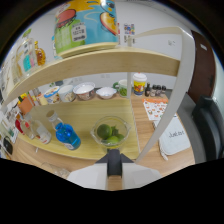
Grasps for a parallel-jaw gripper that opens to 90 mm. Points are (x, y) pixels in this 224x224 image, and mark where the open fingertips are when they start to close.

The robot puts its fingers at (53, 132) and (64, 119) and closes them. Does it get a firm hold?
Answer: Yes

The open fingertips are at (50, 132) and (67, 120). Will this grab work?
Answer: Yes

